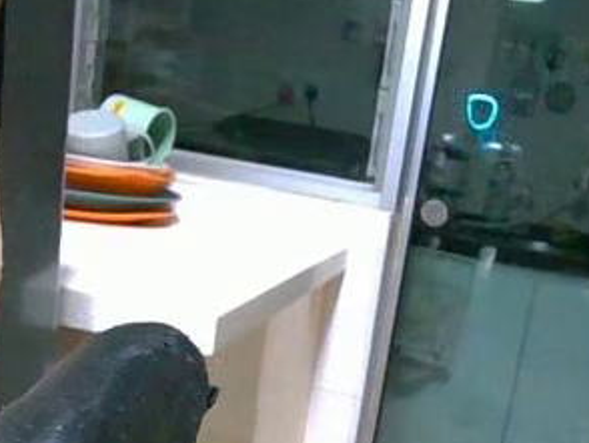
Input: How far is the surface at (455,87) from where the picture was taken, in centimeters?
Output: Looks like 119.8 centimeters.
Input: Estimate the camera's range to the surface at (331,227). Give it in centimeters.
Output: Close to 113.6 centimeters.
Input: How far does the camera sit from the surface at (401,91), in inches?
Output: The surface at (401,91) sits about 45.7 inches away.
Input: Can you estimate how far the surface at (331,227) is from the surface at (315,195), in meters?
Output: approx 0.070 meters
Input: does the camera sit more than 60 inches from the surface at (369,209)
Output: No.
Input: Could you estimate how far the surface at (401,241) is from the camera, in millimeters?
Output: 1188 millimeters or so.
